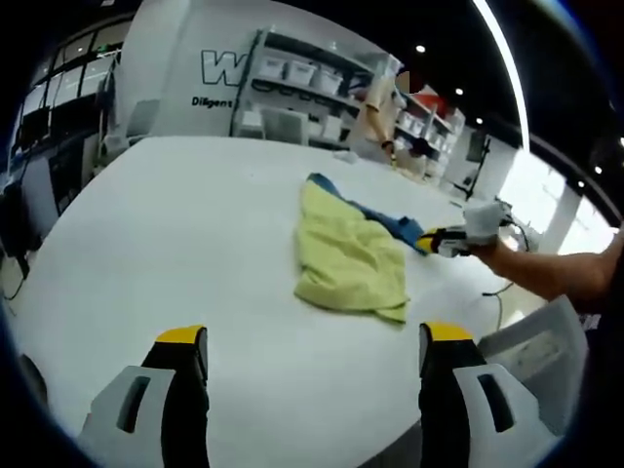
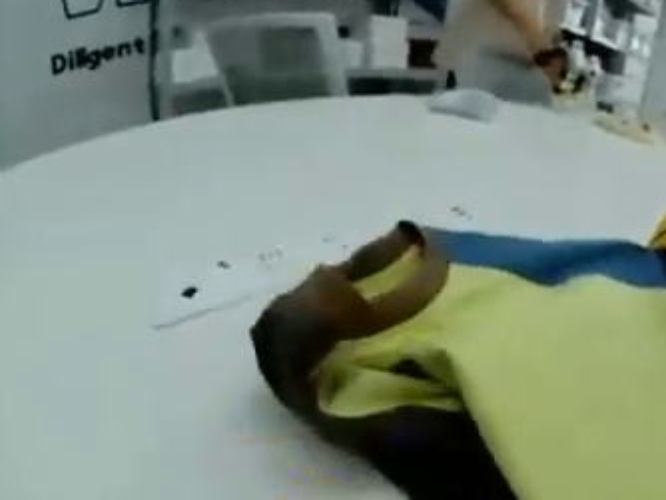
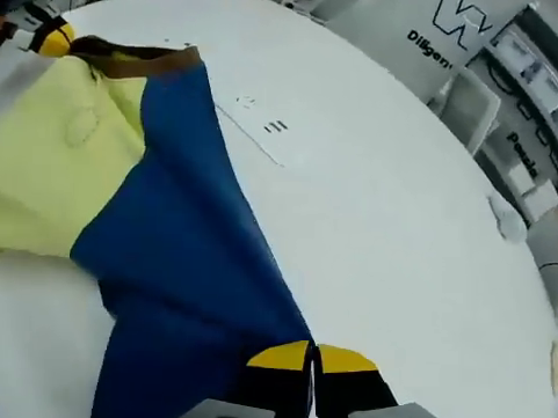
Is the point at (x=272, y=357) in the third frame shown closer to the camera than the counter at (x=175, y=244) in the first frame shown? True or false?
true
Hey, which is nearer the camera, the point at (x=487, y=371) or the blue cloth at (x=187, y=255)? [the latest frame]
the blue cloth at (x=187, y=255)
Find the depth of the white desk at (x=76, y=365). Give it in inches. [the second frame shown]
7.5 in
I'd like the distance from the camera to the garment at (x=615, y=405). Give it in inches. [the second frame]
5.5 in
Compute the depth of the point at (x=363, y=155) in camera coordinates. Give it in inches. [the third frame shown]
10.1 in
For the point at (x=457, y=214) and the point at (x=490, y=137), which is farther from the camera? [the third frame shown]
the point at (x=490, y=137)
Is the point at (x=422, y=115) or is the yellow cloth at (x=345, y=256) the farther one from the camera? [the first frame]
the point at (x=422, y=115)
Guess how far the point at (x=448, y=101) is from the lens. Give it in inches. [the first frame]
139.6 in
